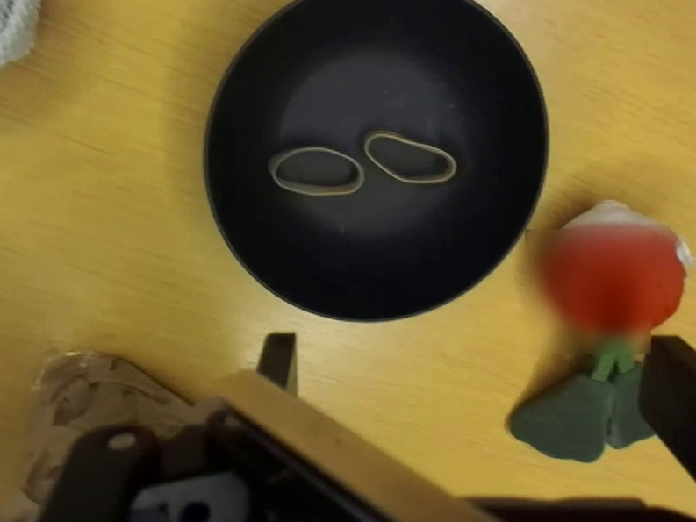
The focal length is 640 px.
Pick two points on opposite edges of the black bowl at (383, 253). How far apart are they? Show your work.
Real span ~ 17.0 cm
Edge pixels: (204, 148), (548, 148)
Span in the image = 548 - 204 = 344 px
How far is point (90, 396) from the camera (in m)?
0.36
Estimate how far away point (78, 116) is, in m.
0.35
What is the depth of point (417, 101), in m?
0.36
